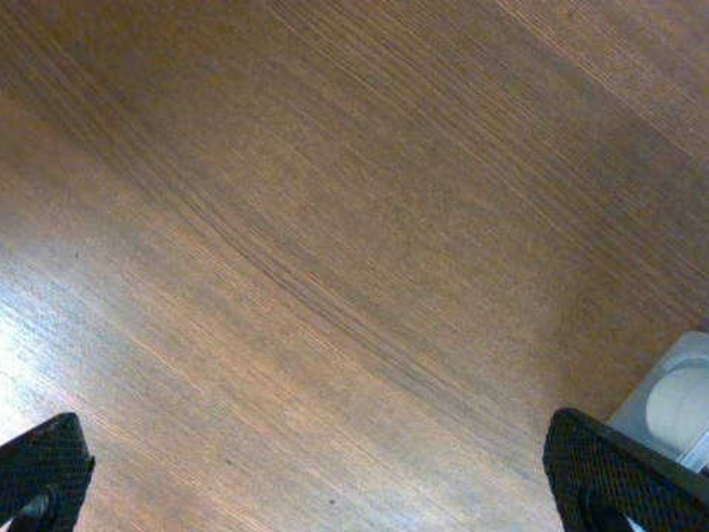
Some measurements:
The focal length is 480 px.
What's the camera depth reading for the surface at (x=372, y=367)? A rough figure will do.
38 cm

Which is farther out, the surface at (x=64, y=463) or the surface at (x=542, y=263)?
The surface at (x=542, y=263)

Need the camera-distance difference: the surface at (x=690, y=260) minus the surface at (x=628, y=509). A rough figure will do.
31 cm

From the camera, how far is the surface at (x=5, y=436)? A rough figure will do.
38 cm

